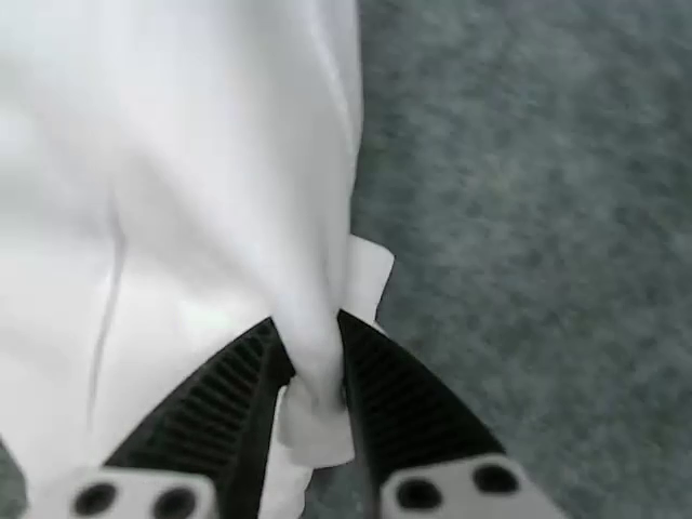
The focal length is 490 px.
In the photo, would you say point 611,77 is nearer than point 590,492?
Yes

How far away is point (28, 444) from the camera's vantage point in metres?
0.16

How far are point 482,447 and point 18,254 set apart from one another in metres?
0.14

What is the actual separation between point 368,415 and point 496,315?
0.255ft

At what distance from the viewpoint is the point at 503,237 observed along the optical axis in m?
0.15

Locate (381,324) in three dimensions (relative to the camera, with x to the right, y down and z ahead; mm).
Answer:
(13, 22, 156)

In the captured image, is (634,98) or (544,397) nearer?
(634,98)

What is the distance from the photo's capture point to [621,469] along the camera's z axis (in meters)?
0.17

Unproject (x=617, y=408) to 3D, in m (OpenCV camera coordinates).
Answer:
(0.095, 0.053, 0.168)

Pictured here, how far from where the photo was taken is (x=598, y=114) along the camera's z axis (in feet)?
0.46

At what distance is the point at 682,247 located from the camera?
0.503 feet

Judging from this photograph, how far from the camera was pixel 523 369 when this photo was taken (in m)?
0.16

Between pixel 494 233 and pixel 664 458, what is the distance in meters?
0.11

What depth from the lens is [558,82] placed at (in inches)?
5.47

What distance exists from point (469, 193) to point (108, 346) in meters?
0.12

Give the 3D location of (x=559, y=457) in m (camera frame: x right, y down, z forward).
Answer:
(0.077, 0.071, 0.173)

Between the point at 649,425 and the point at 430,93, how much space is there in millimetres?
137

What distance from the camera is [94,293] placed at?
0.503ft

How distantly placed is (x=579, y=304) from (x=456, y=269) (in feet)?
0.14

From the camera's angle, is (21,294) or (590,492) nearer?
(21,294)

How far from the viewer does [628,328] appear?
16.0cm
